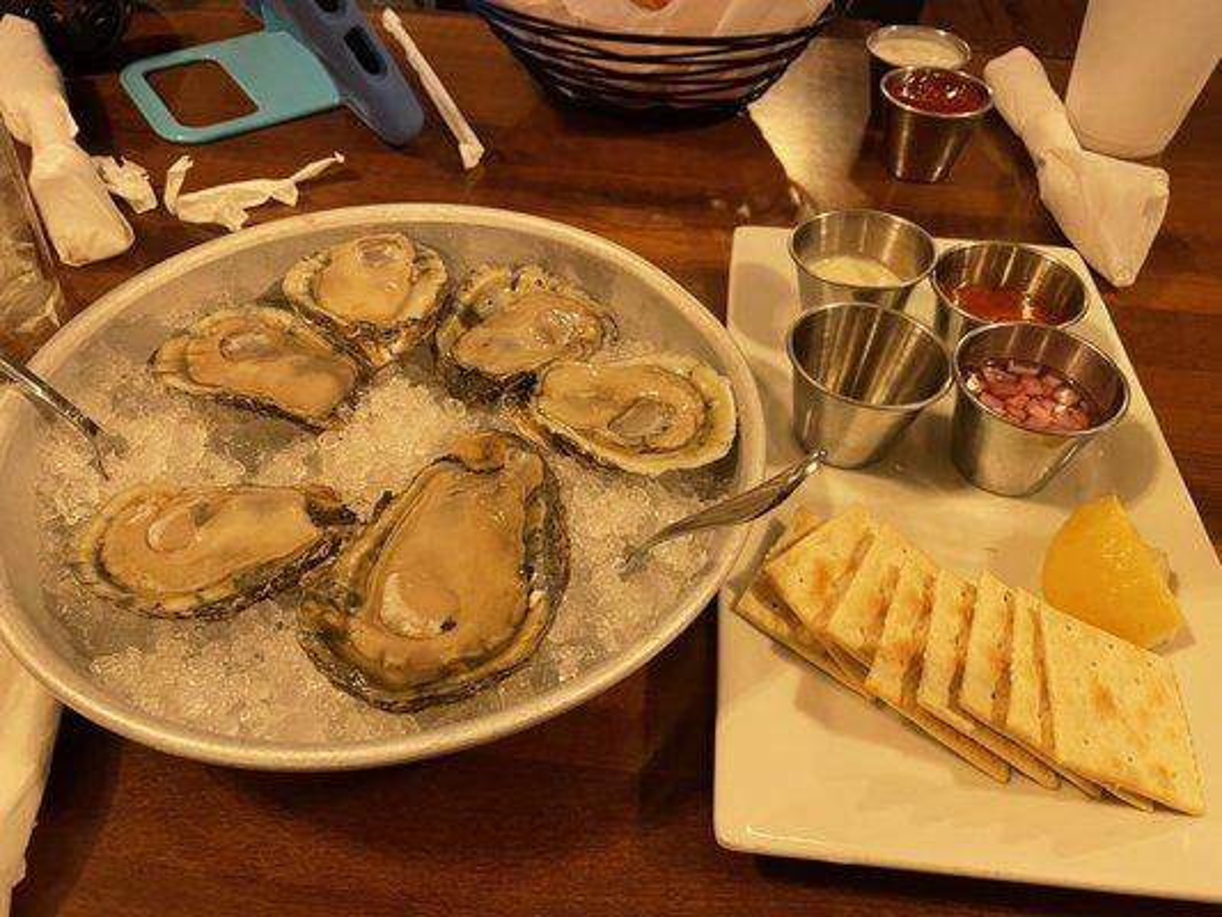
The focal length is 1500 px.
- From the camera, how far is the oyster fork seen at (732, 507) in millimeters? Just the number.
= 479
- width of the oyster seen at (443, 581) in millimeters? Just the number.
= 69
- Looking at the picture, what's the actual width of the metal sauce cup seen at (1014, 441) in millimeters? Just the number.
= 62
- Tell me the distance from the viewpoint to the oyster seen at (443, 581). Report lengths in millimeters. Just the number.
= 510
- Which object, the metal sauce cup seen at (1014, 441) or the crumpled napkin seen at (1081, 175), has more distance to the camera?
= crumpled napkin
